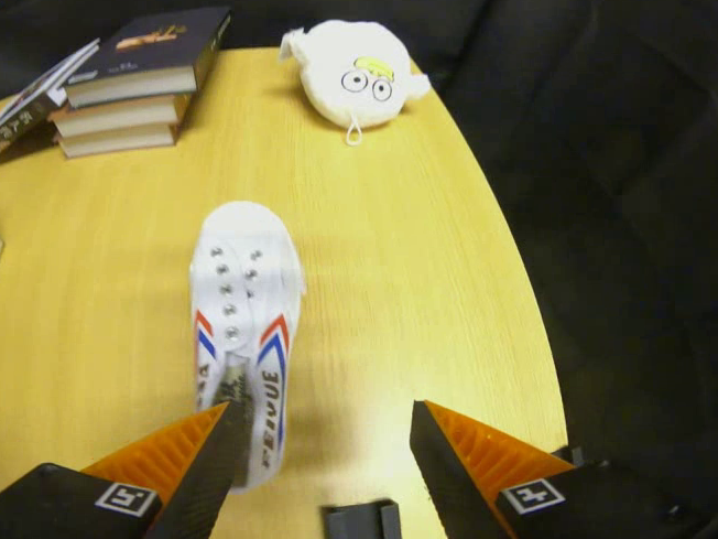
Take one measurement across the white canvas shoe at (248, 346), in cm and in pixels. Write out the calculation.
Real size ≈ 6.9 cm
Edge pixels: (195, 350), (292, 344)
Size in the image = √((292 - 195)² + (350 - 344)²) = 97 px
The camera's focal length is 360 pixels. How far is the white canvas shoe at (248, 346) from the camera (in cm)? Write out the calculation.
Depth = focal length × real size / size in the image = 360 × 6.9 / 97 = 25.6 cm
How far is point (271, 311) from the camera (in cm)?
25.5
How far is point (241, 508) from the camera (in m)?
0.220
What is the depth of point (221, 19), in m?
0.379
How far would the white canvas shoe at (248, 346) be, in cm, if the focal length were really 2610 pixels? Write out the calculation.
Depth = focal length × real size / size in the image = 2610 × 6.9 / 97 = 185.7 cm
